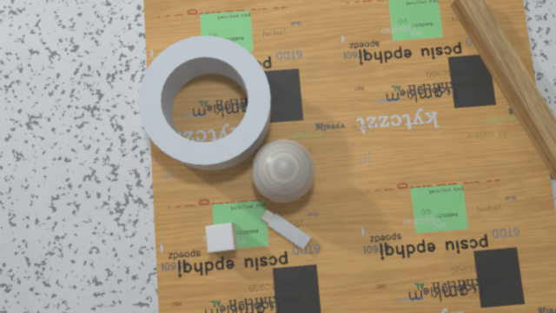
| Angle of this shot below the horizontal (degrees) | 83 deg |
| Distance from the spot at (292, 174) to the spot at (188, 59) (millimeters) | 136 millimeters |
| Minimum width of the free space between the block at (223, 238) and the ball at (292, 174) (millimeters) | 37 millimeters |
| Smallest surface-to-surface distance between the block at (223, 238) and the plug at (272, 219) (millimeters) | 26 millimeters |
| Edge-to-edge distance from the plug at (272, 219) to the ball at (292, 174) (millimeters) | 15 millimeters |
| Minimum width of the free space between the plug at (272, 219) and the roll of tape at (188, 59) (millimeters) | 52 millimeters |
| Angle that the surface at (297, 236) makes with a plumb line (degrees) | 90 deg |
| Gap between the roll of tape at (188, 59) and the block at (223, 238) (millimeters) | 51 millimeters |
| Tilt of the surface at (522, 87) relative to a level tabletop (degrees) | 0 deg |
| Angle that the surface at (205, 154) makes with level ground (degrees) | 0 deg |
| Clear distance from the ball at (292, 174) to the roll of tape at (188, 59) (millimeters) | 6 millimeters |
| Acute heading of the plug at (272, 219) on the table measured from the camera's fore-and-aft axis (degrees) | 60 deg |
